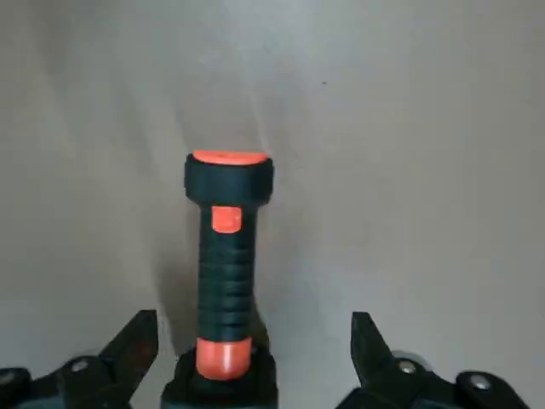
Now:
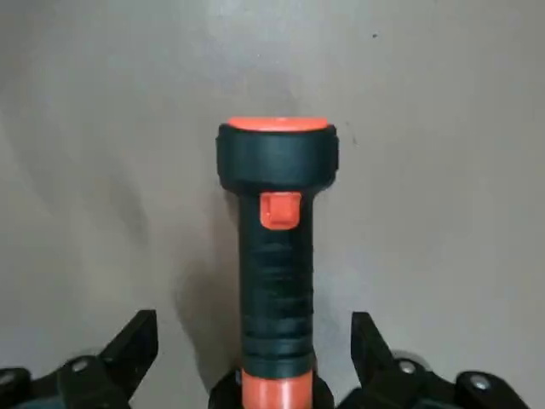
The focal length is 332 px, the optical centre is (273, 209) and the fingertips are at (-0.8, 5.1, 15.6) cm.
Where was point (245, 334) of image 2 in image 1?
[199, 307]
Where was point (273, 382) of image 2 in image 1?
[219, 344]
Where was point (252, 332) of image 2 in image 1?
[204, 306]
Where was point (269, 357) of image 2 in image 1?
[216, 325]
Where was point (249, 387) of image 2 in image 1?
[202, 347]
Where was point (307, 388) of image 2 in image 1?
[246, 352]
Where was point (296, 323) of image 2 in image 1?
[237, 301]
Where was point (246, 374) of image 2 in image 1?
[200, 338]
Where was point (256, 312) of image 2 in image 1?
[207, 291]
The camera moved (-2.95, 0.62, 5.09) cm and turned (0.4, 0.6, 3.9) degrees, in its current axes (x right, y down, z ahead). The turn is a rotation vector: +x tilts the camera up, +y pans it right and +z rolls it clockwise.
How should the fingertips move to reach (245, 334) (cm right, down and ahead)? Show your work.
Same point in image 1: (199, 307)
Lens distortion: small
With the camera's turn undone = (199, 307) rotated by (-0.4, -0.6, -3.9) degrees = (202, 315)
Shift in x = 202 − 245 = -43 px
Pixels from centre = 202 − 273 = -71 px
Depth = (focal length × move right − pixels from centre × move ahead) ÷ shift = (332 × (-2.95) − (-71) × 5.09) ÷ (-43) = (-979.4 − (-361.39)) ÷ (-43) = -618.01 ÷ (-43) = 14.4 cm
Right of the camera = (x − centre x) × depth ÷ focal length = (245 − 273) × 14.4 ÷ 332 = -1.2 cm
Down from the camera = (y − centre y) × depth ÷ focal length = (334 − 209) × 14.4 ÷ 332 = 5.4 cm
Offset = (right, down, depth) − fingertips = (-1.2, 5.4, 14.4) − (-0.8, 5.1, 15.6) = (-0.4, 0.3, -1.2) cm
Would closing now pinch that exact spot? yes
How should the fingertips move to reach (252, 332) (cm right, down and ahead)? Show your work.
Same point in image 1: (204, 306)
Lens distortion: small
With the camera's turn undone = (204, 306) rotated by (-0.4, -0.6, -3.9) degrees = (207, 313)
Shift in x = 207 − 252 = -45 px
Pixels from centre = 207 − 273 = -66 px
Depth = (focal length × move right − pixels from centre × move ahead) ÷ shift = (332 × (-2.95) − (-66) × 5.09) ÷ (-45) = (-979.4 − (-335.94)) ÷ (-45) = -643.46 ÷ (-45) = 14.3 cm
Right of the camera = (x − centre x) × depth ÷ focal length = (252 − 273) × 14.3 ÷ 332 = -0.9 cm
Down from the camera = (y − centre y) × depth ÷ focal length = (332 − 209) × 14.3 ÷ 332 = 5.3 cm
Offset = (right, down, depth) − fingertips = (-0.9, 5.3, 14.3) − (-0.8, 5.1, 15.6) = (-0.1, 0.2, -1.3) cm
Would closing now pinch that exact spot? yes
